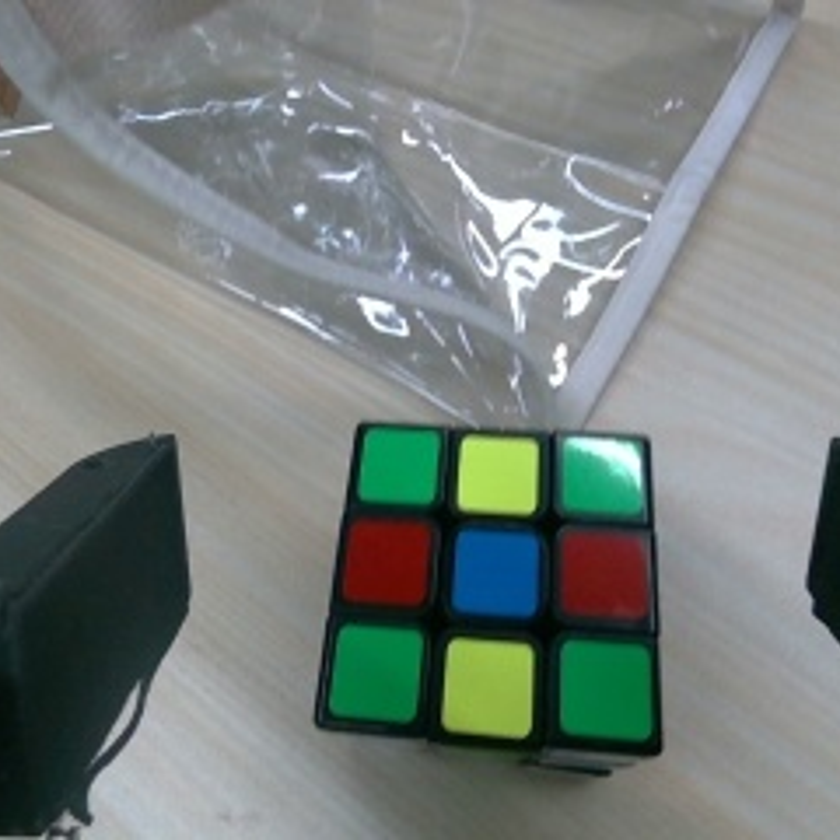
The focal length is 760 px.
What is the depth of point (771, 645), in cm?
17.7
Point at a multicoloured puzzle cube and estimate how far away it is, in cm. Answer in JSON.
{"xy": [488, 645], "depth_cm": 12.7}
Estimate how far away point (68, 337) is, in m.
0.229
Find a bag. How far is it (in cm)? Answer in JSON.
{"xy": [421, 166], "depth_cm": 24.8}
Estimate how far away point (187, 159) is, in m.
0.256
